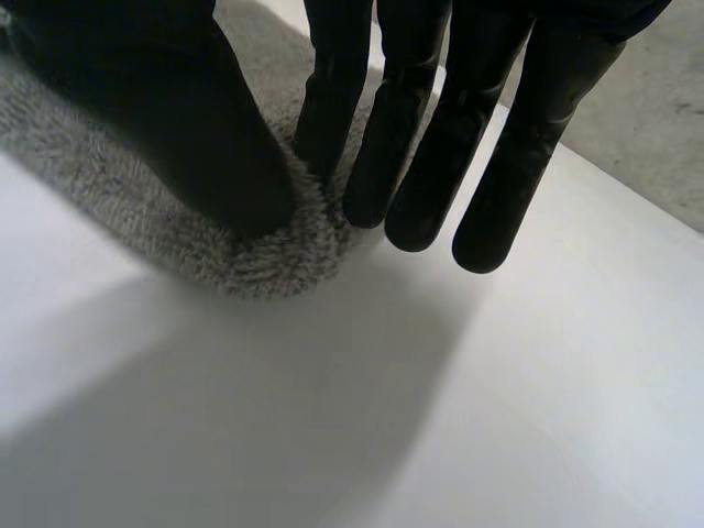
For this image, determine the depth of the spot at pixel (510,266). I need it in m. Roughly 0.345 m
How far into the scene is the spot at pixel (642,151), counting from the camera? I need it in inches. Roughly 21.6 in
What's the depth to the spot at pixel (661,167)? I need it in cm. Roughly 54.5 cm
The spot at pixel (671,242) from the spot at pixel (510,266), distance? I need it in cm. Roughly 26.2 cm
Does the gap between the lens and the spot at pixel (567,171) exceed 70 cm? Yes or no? No
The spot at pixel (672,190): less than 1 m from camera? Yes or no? Yes
